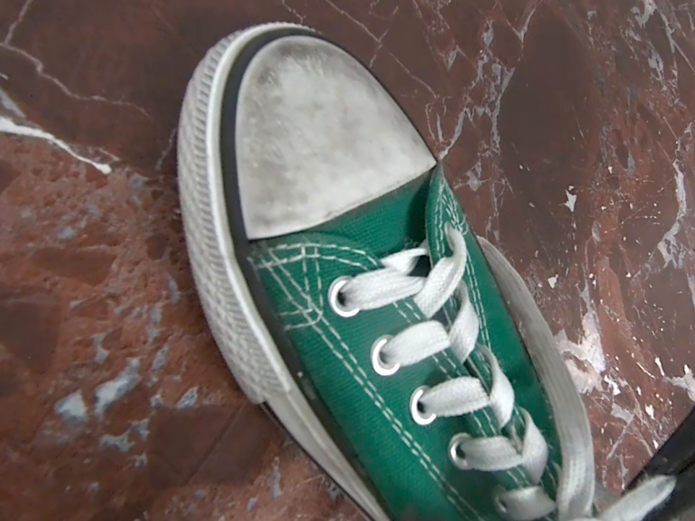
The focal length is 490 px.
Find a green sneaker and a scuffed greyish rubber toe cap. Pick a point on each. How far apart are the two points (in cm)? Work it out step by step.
Green sneaker: pixel (380, 330), depth ≈ 12.6 cm
Scuffed greyish rubber toe cap: pixel (327, 140), depth ≈ 12.8 cm
Gap in the image plane ≈ 4.8 cm
Depth gap = 12.8 − 12.6 = 0.2 cm
Total distance = √(gap in the image plane² + depth gap²) = √(4.8² + 0.2²) = 4.8 cm
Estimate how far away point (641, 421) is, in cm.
24.8
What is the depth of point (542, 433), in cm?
14.2
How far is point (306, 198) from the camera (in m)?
0.120
